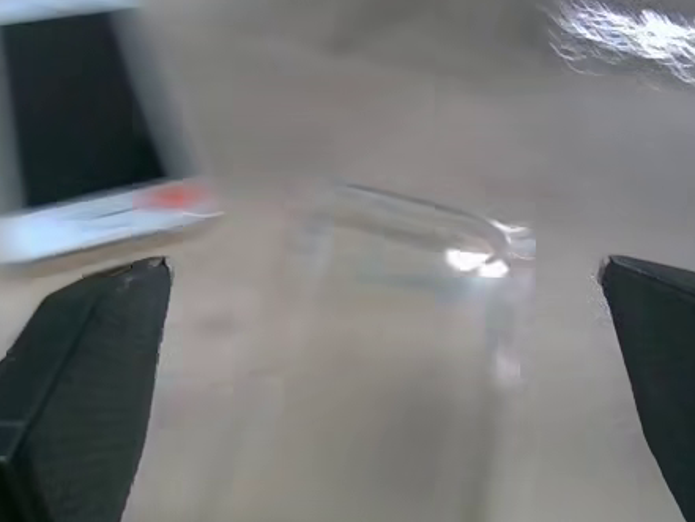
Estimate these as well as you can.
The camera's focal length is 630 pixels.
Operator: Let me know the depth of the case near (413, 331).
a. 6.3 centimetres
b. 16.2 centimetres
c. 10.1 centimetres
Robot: b.
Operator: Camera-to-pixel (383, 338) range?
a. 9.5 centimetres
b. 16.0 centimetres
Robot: b.
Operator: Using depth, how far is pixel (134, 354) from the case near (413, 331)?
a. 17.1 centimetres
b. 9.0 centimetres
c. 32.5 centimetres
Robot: b.
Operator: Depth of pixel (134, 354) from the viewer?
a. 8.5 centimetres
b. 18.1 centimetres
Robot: a.
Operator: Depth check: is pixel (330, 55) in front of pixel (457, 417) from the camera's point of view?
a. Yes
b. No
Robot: b.
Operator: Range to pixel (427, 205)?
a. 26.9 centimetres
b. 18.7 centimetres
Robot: b.
